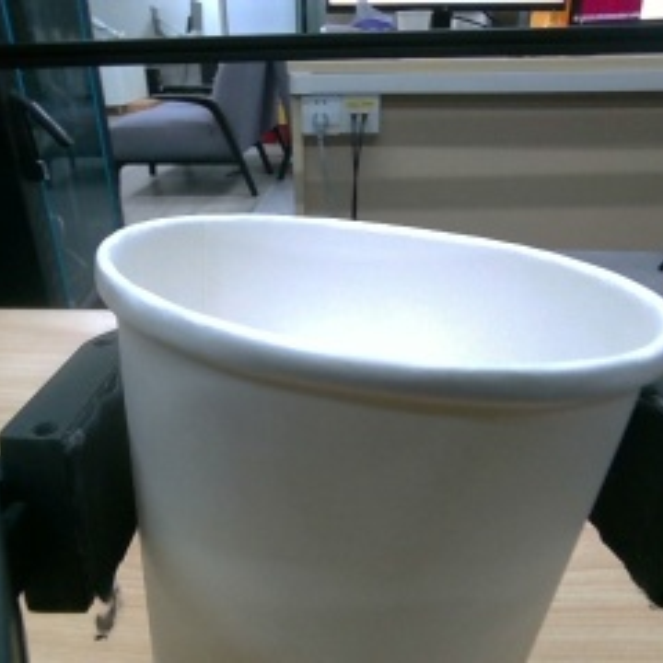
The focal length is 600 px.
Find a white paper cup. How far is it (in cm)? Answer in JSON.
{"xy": [385, 374], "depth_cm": 5.1}
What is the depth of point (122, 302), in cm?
6.1
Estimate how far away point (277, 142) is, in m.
3.645
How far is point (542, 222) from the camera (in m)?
1.399
